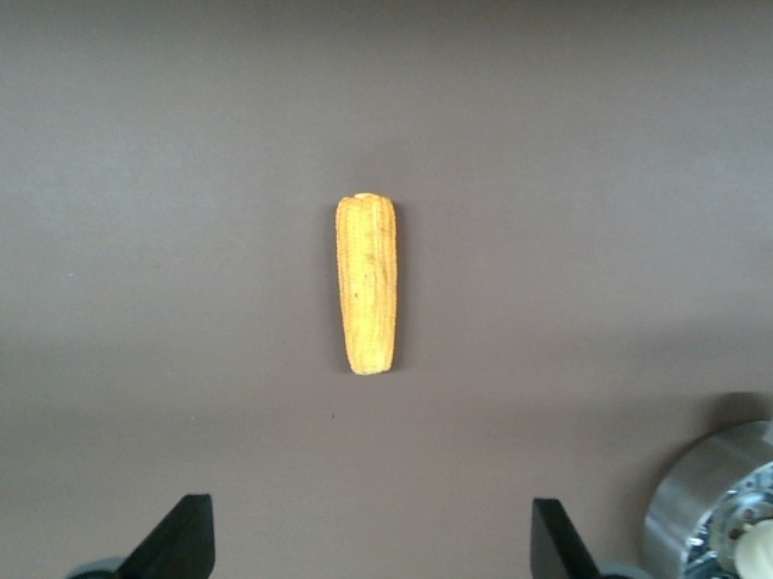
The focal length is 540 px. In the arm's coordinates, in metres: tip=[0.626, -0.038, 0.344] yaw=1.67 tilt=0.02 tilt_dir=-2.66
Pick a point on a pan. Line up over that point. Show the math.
Pan: pixel (702, 516)
Spot straight below the gripper: (400, 341)
Offset right in the picture ≈ 0.253 m
Offset up in the picture ≈ -0.143 m
Picture right, in the arm's axes = (cos(yaw), sin(yaw)) = (cos(1.67), sin(1.67)) = (-0.099, 0.995)
Picture up, in the arm's axes = (-sin(yaw), cos(yaw)) = (-0.995, -0.099)
Move = offset right × picture right + offset up × picture up = 0.253 × (-0.099, 0.995) + (-0.143) × (-0.995, -0.099) = (0.117, 0.266) m
New position = tip + move = (0.626, -0.038) + (0.117, 0.266) = (0.743, 0.228) m
Length of the move = √(0.117² + 0.266²) = 0.291 m
Lined up before the move (within 0.02 m)? 0.291 ≥ 0.02, so no
